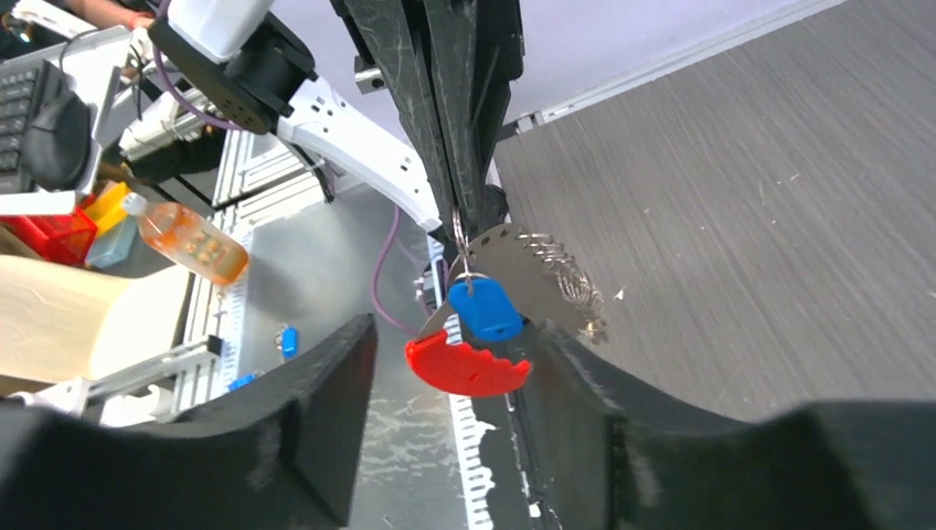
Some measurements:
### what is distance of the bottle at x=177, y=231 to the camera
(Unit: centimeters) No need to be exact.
72 centimeters or so.

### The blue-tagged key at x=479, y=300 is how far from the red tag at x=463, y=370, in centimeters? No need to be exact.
Approximately 5 centimeters.

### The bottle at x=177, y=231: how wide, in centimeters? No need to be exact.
About 8 centimeters across.

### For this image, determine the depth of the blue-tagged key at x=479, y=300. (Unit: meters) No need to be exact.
The depth is 0.20 meters.

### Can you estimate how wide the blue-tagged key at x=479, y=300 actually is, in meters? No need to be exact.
That'd be about 0.02 meters.

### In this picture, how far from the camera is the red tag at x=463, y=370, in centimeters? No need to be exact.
Roughly 23 centimeters from the viewpoint.

